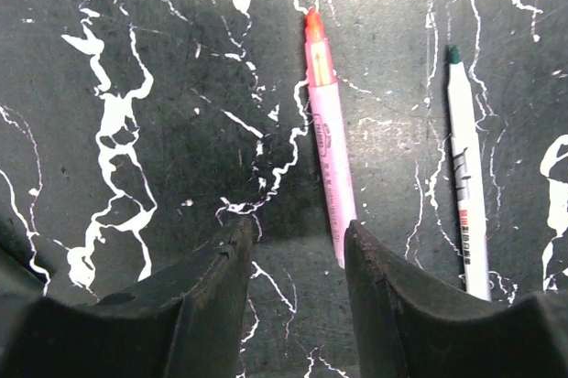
[request] Sideways, where's the white pen seen at (x=467, y=160) compared to the fingertips?
[reply] Right 7.0cm.
[request] Could you work out how far sideways the hand needs to shift to line up with the pink pen seen at (x=322, y=78)?
[reply] Right 0.9cm.
[request] In the approach direction, what's the distance between the fingertips and the pink pen seen at (x=322, y=78)?
[reply] Around 3.8cm.
[request] how far ahead along the gripper direction is the white pen seen at (x=467, y=160)
[reply] Around 2.7cm.
